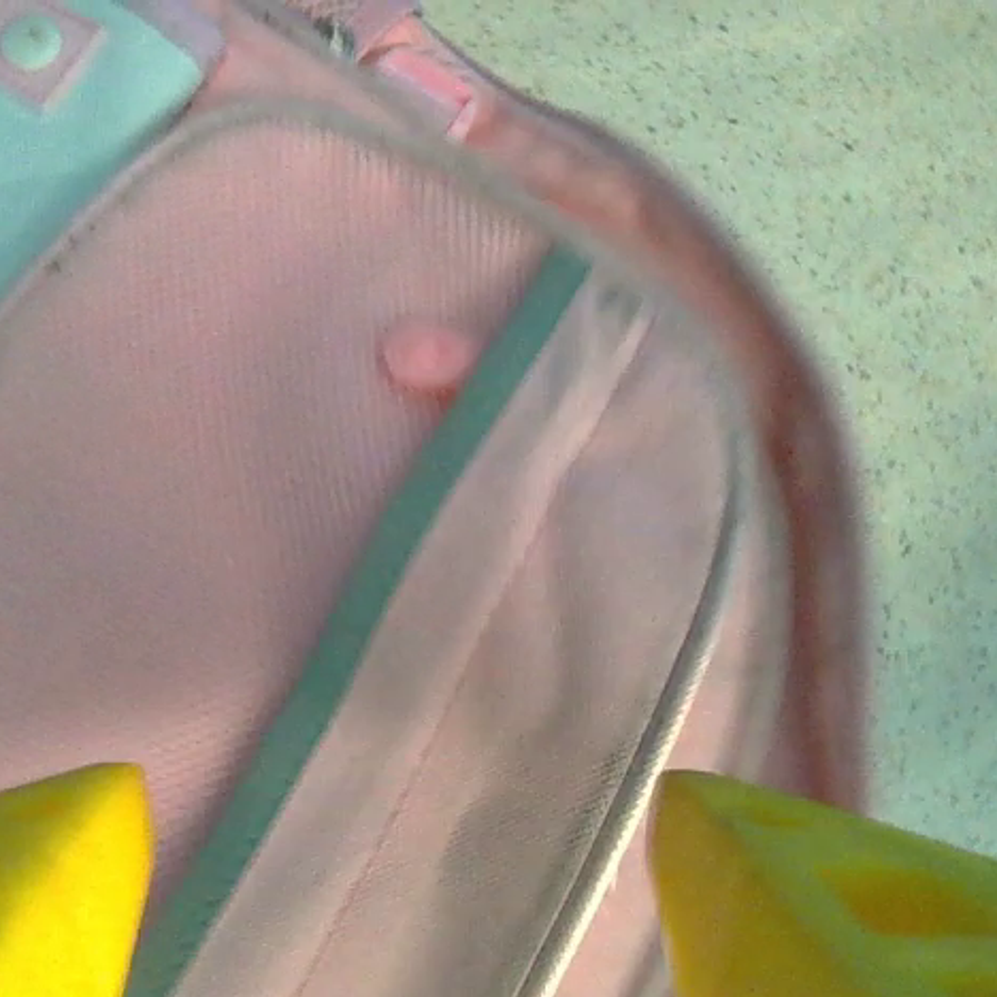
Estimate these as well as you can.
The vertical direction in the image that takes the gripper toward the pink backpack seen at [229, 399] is up.
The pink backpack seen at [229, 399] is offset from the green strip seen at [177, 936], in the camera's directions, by 0.2 inches right, 4.0 inches up and 1.1 inches forward.
